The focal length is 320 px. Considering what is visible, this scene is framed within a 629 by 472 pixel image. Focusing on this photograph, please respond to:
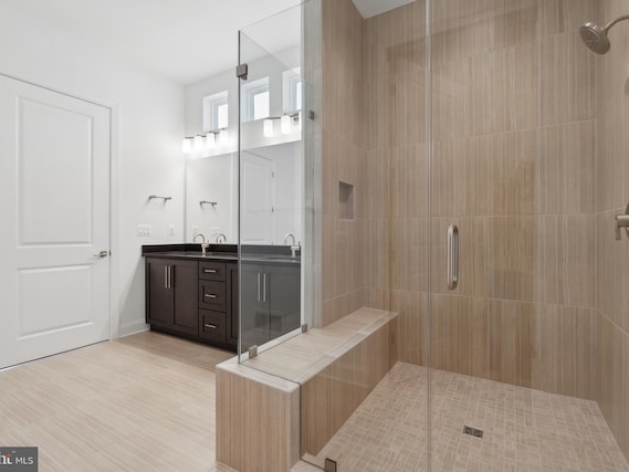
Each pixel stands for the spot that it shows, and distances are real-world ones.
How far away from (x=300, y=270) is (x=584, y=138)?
4.70 feet

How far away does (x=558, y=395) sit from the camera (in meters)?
1.34

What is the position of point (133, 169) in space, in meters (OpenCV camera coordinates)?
(-1.90, -0.69, 3.37)

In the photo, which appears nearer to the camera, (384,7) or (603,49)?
(603,49)

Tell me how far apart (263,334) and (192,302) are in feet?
5.07

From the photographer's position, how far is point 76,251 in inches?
115

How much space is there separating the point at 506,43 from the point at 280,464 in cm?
200

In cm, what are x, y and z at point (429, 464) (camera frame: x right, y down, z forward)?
(44, 89, 124)

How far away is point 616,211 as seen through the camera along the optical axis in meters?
1.23

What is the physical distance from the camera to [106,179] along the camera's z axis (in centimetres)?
314

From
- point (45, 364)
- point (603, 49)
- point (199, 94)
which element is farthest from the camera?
point (199, 94)

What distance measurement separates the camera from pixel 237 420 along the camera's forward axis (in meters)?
1.40

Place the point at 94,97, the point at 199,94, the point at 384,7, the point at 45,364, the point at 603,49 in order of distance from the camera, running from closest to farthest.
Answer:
the point at 603,49
the point at 384,7
the point at 45,364
the point at 94,97
the point at 199,94

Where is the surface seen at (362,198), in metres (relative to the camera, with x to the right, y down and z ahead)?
(0.23, -0.18, 1.55)

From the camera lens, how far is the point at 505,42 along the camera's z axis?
140cm

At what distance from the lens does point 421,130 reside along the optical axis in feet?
4.82

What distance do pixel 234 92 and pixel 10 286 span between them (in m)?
2.72

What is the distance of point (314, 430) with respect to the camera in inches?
53.0

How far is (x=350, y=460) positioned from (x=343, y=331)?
0.53 m

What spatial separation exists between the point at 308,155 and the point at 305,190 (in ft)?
0.67

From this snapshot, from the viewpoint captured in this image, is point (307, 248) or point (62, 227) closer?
point (307, 248)

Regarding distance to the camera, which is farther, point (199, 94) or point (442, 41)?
point (199, 94)

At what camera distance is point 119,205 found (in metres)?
3.26
